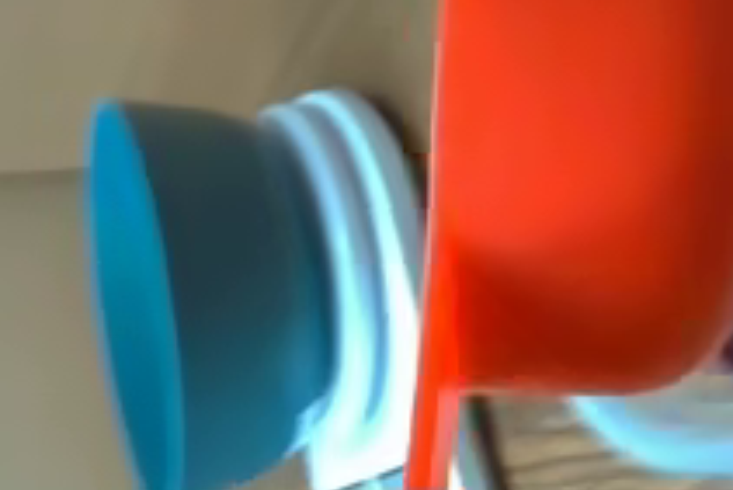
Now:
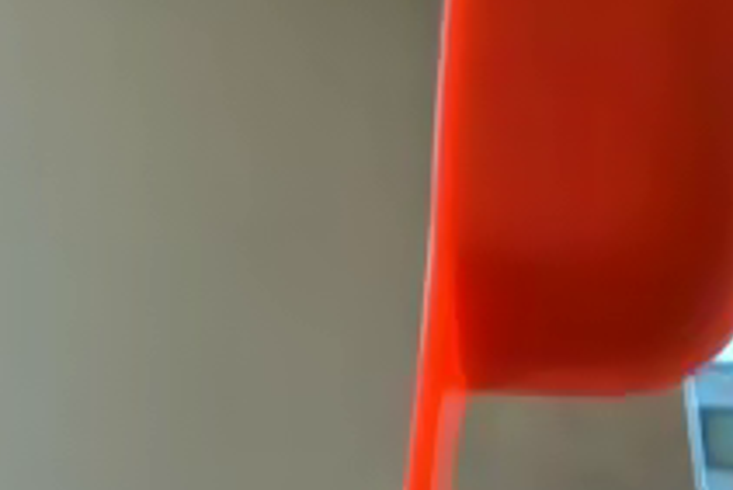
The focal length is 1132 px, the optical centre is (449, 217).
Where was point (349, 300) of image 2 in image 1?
out of view
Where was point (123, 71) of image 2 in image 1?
out of view
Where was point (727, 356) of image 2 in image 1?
[343, 479]
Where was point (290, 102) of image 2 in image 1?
out of view
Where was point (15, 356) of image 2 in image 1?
out of view
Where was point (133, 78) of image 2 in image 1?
out of view
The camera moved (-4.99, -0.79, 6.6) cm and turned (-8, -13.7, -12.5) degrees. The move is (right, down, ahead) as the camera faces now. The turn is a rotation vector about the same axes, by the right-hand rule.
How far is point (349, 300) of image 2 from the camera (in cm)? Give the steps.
Same point in image 1: out of view, so can't triangulate
Depth by eye ≈ 116.2 cm
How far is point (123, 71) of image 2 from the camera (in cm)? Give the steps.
Same point in image 1: out of view, so can't triangulate
Depth by eye ≈ 109.0 cm
